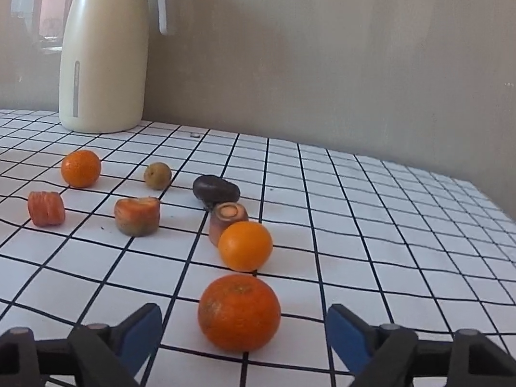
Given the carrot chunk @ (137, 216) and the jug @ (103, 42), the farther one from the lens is the jug.
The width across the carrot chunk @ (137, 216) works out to 4 cm.
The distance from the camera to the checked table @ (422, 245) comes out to 33 cm.
